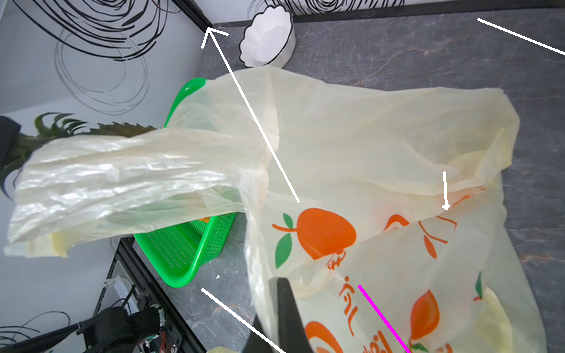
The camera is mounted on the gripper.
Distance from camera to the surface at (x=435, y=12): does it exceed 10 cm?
Yes.
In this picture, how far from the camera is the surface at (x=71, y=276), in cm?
Roughly 59.9 cm.
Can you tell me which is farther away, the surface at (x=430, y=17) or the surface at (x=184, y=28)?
The surface at (x=184, y=28).
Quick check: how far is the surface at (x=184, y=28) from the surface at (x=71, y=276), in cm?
Roughly 79.6 cm.
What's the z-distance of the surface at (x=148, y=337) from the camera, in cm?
Roughly 46.2 cm.
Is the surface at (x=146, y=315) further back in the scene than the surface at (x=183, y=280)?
Yes.
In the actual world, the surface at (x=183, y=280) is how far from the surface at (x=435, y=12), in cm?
Roughly 60.7 cm.
